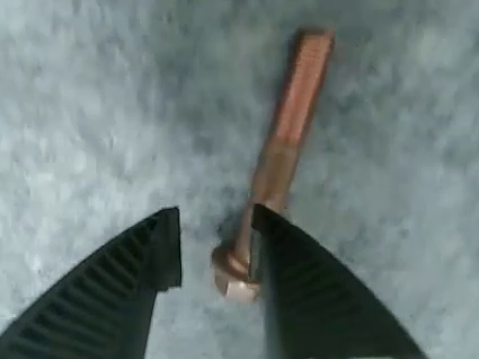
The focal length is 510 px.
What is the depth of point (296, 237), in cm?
11.3
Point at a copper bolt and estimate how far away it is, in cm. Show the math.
Pixel: (285, 137)
Opposite edges: (228, 295), (311, 31)
Size in pixels = √((311 − 228)² + (295 − 31)²) = 277 px
Real size ≈ 7.5 cm
Depth = focal length × real size / size in pixels = 510 × 7.5 / 277 = 13.8 cm
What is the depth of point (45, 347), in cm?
8.5
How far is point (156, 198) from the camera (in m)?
0.147
